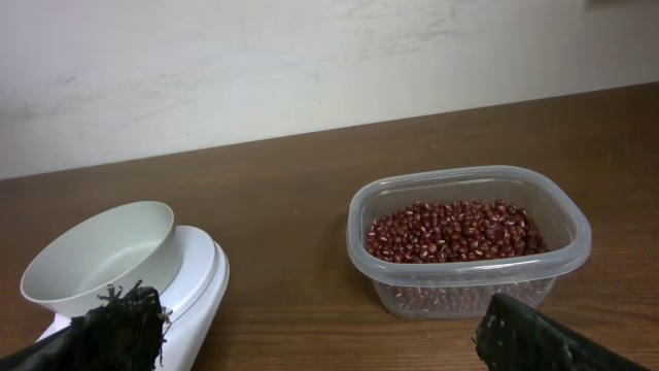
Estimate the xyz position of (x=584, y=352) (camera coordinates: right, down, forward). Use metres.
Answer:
(0.048, 0.032, 0.062)

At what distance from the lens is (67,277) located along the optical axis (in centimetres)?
29.4

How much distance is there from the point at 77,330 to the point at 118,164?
2.331 feet

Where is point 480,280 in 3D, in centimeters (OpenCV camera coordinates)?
(9.5, 5.9, 20.6)

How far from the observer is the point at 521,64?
535mm

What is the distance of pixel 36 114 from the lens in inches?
25.25

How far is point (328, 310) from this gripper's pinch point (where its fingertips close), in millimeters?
204

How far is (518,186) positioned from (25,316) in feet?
1.642

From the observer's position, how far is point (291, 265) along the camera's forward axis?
0.340 meters

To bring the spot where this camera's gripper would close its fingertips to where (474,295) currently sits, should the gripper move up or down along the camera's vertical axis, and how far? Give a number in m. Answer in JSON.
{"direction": "down", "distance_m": 0.039}

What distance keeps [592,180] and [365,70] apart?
353 millimetres

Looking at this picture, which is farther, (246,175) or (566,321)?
(246,175)

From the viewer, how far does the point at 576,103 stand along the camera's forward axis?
524 millimetres

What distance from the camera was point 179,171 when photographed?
1.922 ft

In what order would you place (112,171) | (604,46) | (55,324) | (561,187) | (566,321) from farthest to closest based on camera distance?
(112,171)
(604,46)
(561,187)
(55,324)
(566,321)

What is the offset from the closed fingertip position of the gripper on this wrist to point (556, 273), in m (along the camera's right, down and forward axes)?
(0.140, 0.019, 0.106)

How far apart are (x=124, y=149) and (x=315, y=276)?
554 millimetres

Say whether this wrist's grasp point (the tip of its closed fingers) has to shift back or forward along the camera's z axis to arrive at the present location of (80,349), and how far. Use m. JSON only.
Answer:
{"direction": "back", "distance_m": 0.028}

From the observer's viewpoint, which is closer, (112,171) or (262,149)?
(262,149)

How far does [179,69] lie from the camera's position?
577mm

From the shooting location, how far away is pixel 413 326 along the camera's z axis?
0.258 m

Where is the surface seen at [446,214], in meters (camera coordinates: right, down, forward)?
(0.102, 0.025, 0.284)

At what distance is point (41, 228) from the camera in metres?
0.504

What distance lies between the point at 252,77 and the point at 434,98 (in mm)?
315

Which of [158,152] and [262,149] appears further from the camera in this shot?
[158,152]

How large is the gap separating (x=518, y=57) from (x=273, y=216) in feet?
1.506

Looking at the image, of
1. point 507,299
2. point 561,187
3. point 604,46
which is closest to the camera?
point 507,299
